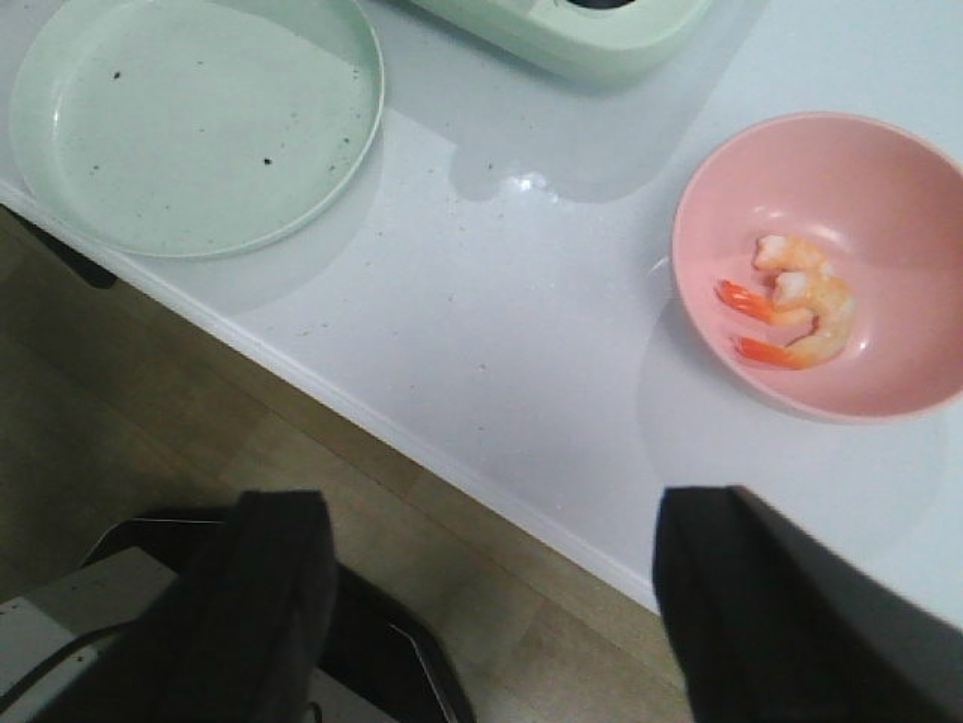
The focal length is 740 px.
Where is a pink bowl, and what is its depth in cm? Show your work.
Location: (844, 181)
Endpoints: (817, 113), (817, 414)
Size in the image = 414 − 113 = 301 px
Physical size ≈ 12.7 cm
Distance = focal length × physical size / size in the image = 740 × 12.7 / 301 = 31.2 cm
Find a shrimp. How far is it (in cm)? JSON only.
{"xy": [810, 294], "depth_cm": 32.9}
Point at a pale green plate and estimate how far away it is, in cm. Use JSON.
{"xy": [185, 128], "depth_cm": 38.3}
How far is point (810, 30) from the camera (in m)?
0.403
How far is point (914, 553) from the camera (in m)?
0.318
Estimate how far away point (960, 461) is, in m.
0.330
